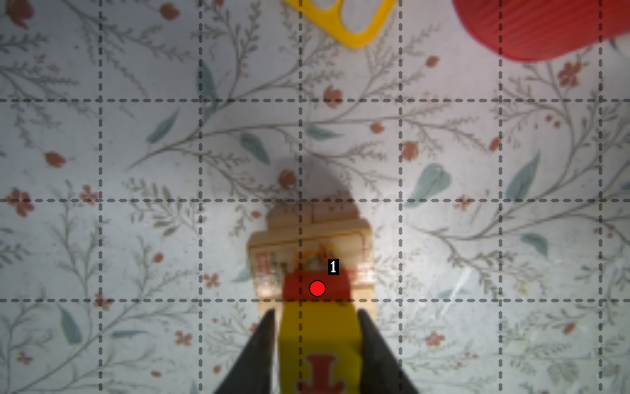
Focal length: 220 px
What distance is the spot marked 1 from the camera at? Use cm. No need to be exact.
9 centimetres
